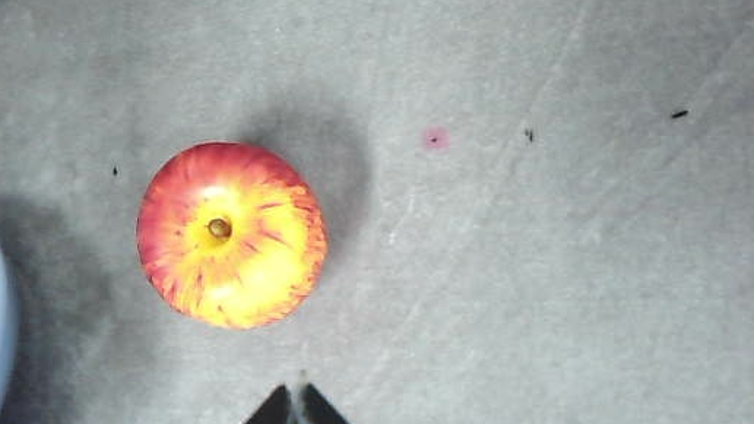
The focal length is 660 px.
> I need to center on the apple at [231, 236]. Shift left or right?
left
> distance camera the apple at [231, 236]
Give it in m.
0.249 metres
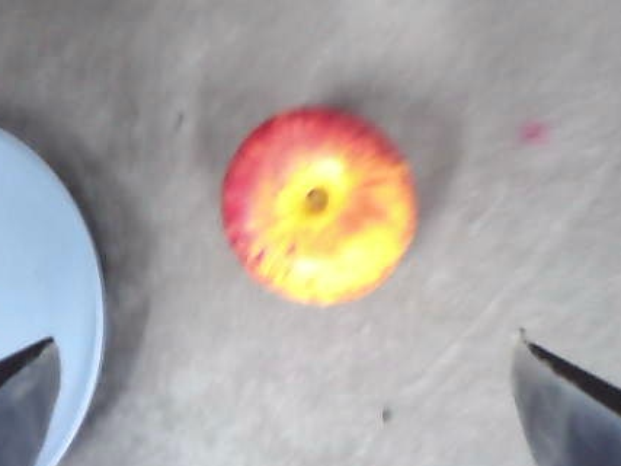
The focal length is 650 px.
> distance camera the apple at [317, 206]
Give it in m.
0.234 metres
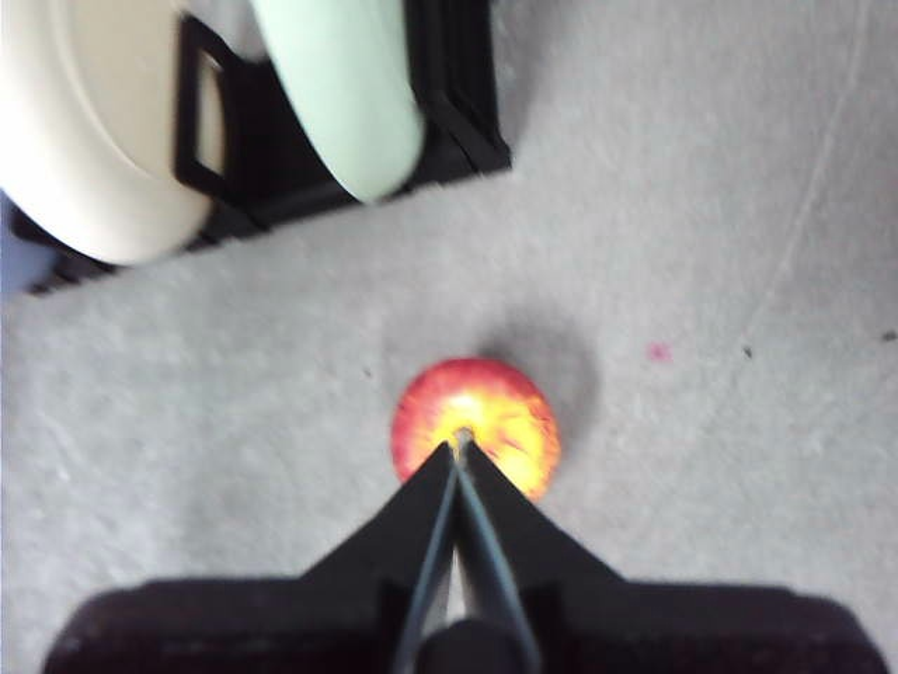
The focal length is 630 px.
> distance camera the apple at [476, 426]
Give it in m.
0.266 metres
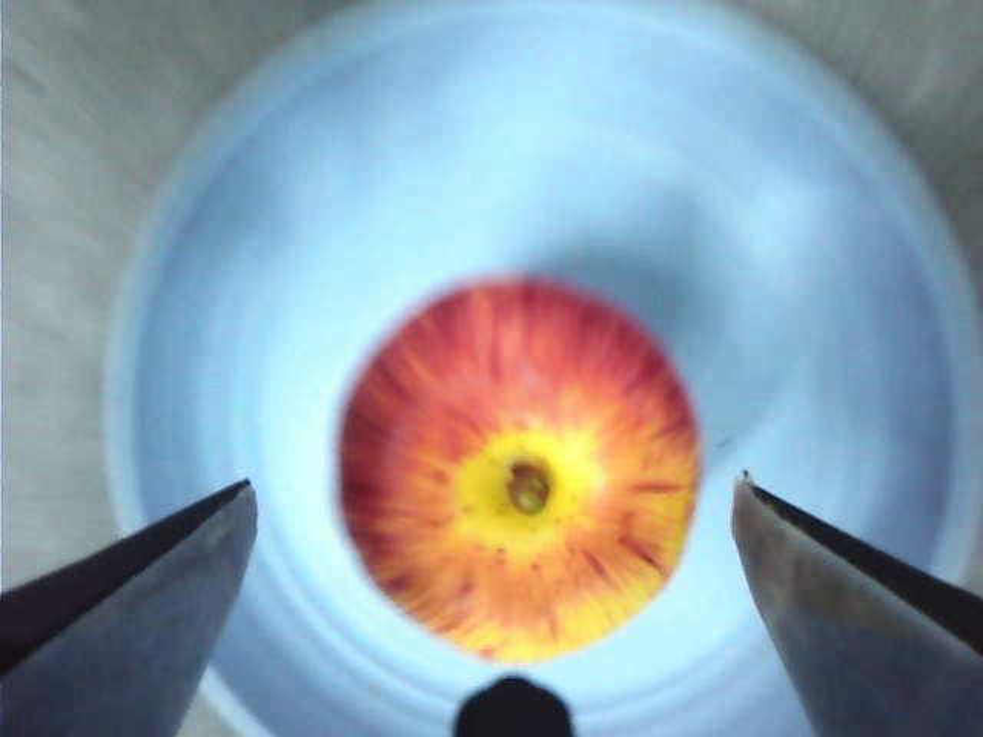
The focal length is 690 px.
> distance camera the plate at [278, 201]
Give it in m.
0.191 metres
